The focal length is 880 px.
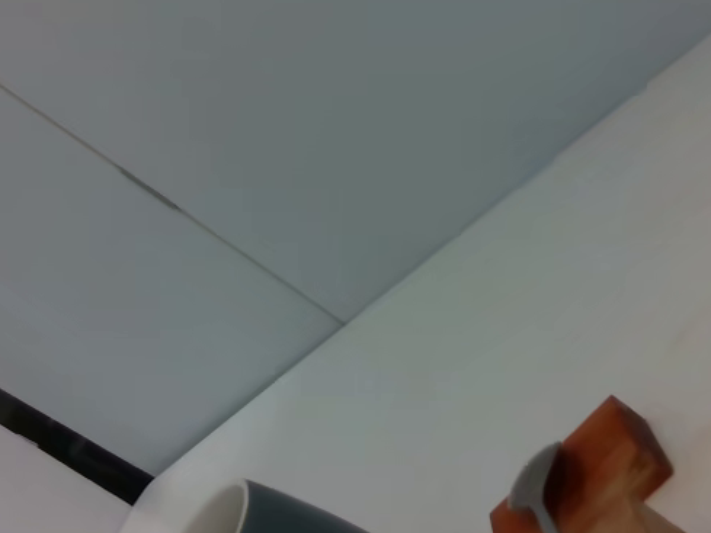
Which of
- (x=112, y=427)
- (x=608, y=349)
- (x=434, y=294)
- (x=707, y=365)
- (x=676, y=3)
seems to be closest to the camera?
(x=707, y=365)

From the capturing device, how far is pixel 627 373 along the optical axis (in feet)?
1.01

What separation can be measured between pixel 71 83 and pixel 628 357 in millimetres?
402

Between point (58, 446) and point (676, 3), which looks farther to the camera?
point (58, 446)

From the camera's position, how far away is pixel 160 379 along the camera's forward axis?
0.77 m

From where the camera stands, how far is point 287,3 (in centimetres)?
48.4

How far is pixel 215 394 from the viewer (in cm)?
76.4

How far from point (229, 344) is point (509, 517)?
463 mm

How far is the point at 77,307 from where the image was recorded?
724 millimetres

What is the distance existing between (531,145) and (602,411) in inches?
10.36

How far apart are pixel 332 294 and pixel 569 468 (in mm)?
383

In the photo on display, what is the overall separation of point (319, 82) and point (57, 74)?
0.570ft

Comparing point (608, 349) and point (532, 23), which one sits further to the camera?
point (532, 23)

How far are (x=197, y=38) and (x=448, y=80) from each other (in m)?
0.15

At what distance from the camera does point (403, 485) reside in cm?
40.9

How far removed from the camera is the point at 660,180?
0.38 meters

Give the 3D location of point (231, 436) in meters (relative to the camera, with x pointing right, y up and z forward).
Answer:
(-0.105, -0.144, 0.752)

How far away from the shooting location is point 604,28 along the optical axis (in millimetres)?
451

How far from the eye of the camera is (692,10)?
435 mm

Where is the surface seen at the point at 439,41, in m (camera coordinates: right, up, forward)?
(0.046, 0.122, 0.477)

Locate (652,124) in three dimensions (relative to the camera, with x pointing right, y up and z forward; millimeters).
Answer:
(143, 69, 423)

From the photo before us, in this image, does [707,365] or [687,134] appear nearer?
[707,365]

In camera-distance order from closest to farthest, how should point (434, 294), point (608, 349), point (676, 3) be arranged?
1. point (608, 349)
2. point (676, 3)
3. point (434, 294)
